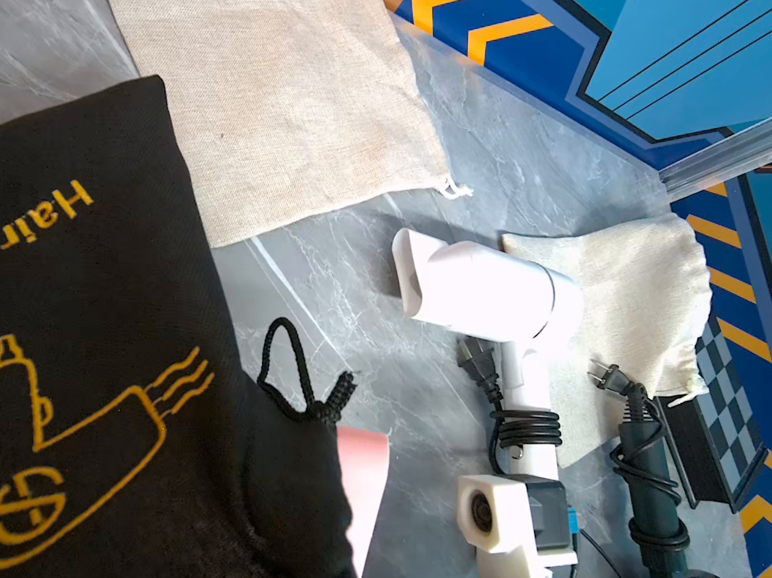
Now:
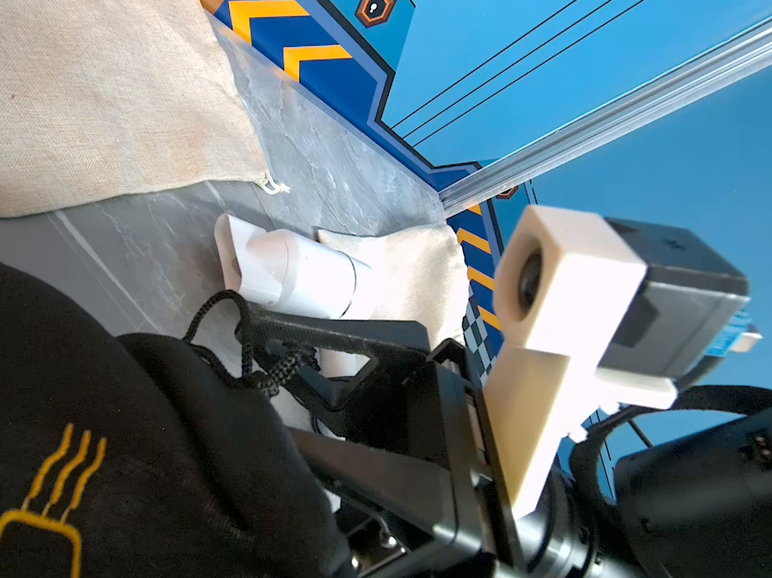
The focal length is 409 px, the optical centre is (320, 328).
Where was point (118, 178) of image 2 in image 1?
[305, 200]
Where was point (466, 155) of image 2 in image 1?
[708, 121]
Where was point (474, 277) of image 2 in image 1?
[715, 281]
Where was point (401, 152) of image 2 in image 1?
[610, 128]
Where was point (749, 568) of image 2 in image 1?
out of view
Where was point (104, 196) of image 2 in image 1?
[292, 220]
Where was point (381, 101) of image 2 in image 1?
[588, 70]
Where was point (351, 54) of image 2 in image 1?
[553, 22]
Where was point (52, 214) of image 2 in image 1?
[249, 240]
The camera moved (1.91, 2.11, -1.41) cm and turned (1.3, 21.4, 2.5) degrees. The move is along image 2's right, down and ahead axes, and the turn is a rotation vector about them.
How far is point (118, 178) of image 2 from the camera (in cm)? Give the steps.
In image 1: (305, 200)
Lens distortion: small, but non-square pixels can throw off triangulation
Depth by eye ≈ 28.5 cm
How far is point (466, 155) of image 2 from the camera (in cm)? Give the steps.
In image 1: (708, 121)
Lens distortion: small, but non-square pixels can throw off triangulation
Depth by eye ≈ 77.2 cm
